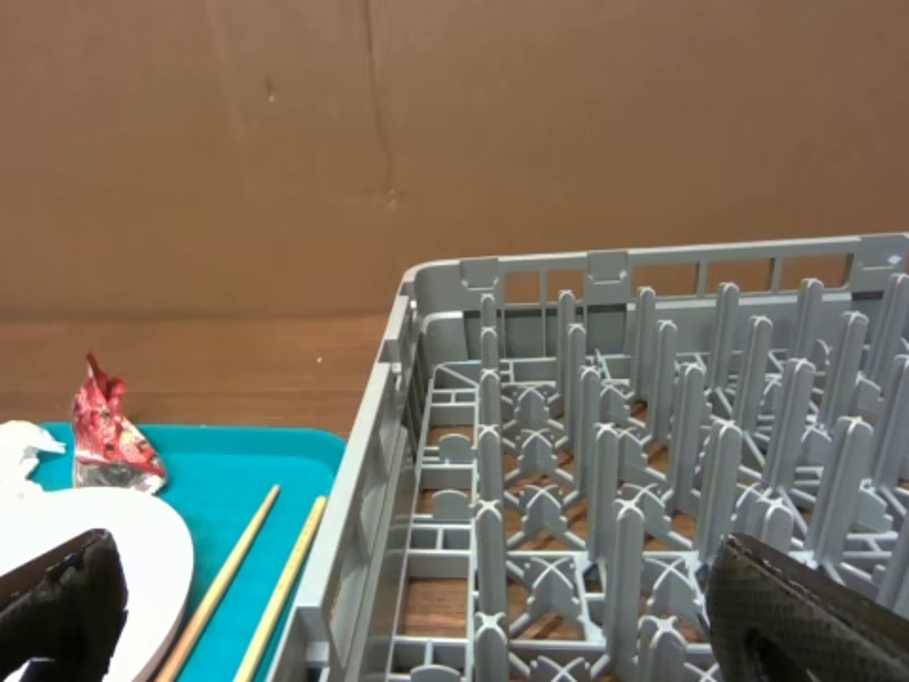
Compared with the jaws, the grey dish rack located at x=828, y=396 is off to the right.
Measured from the camera, the grey dish rack is 15 inches away.
